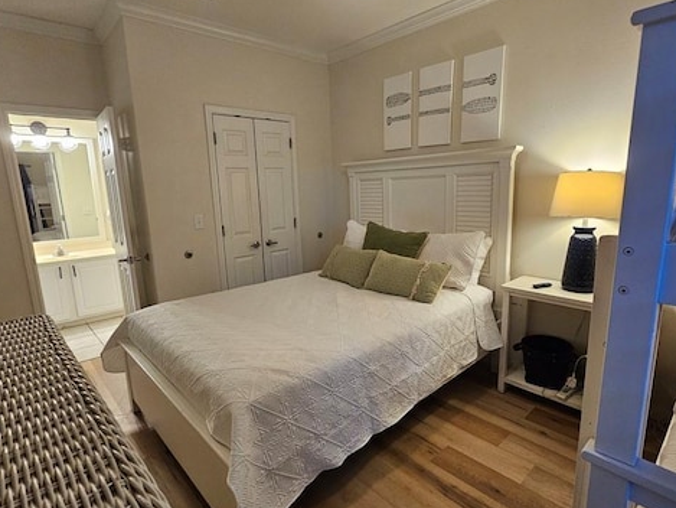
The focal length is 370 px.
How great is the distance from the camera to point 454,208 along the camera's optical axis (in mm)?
2832

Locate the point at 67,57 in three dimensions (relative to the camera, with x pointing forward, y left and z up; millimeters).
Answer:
(3027, 2123, 1543)

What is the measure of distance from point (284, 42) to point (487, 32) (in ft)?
5.81

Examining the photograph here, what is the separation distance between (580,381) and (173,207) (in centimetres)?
315

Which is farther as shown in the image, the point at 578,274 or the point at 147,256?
the point at 147,256

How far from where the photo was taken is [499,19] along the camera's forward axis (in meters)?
2.56

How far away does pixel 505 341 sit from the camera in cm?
249

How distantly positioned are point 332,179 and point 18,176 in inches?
103

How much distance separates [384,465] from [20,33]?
3814mm

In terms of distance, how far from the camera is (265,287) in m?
2.82

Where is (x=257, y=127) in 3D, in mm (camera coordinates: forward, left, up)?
(3434, 725, 1141)

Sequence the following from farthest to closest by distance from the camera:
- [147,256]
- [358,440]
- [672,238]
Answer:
[147,256] > [358,440] > [672,238]

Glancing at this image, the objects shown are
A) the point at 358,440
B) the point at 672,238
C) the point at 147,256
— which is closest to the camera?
the point at 672,238

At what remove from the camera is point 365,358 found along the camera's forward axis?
175 centimetres

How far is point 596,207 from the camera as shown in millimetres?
2003

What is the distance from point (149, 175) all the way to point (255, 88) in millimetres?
1231

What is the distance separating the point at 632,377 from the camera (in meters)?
0.65

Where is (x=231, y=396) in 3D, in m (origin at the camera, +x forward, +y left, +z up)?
(1.39, 0.39, -0.53)

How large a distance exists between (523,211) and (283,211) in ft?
7.06

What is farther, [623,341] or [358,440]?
[358,440]

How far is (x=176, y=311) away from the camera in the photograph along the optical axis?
90.0 inches

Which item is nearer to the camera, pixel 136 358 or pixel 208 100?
pixel 136 358

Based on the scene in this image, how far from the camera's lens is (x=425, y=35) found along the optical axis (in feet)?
9.73
